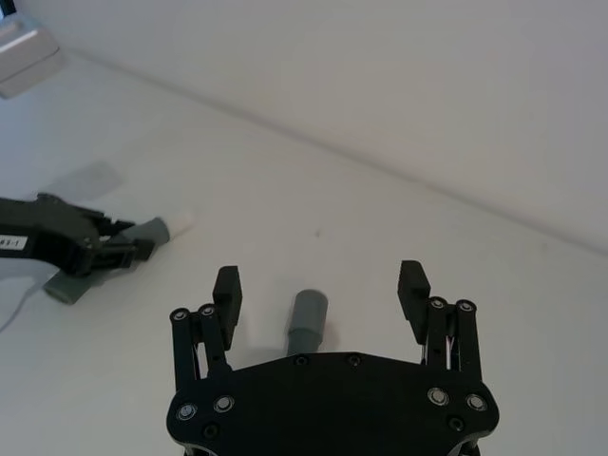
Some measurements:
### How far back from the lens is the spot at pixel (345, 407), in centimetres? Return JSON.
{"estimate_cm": 10.1}

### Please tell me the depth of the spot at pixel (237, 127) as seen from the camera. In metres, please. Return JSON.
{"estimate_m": 0.499}

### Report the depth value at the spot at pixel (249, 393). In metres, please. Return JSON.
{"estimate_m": 0.105}

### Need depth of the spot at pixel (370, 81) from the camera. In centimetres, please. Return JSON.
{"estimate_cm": 38.9}

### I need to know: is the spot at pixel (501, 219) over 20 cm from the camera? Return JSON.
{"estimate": true}

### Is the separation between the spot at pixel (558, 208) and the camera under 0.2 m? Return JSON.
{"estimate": false}

